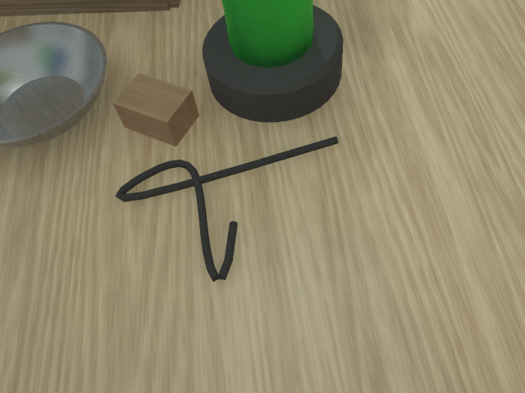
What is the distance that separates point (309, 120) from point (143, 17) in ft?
0.610

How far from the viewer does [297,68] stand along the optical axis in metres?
0.326

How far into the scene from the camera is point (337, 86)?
0.355 m

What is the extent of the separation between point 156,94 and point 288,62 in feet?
0.301

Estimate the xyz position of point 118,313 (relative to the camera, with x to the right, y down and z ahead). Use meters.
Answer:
(-0.081, 0.067, 0.283)

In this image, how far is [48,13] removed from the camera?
0.440m

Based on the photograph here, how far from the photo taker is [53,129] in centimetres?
32.3

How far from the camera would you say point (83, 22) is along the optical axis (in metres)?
0.430

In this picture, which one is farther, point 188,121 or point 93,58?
point 93,58

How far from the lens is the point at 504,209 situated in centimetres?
29.6

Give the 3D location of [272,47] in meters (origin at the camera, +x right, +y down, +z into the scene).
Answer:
(0.006, -0.094, 0.316)

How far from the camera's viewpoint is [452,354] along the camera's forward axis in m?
0.254

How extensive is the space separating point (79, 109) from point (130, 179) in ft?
0.185

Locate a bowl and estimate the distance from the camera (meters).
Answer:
(47,80), 0.388 meters

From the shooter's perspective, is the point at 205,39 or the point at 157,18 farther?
the point at 157,18

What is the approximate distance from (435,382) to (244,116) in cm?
20.3

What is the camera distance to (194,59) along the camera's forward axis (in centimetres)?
39.2

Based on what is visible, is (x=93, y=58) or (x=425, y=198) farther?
(x=93, y=58)
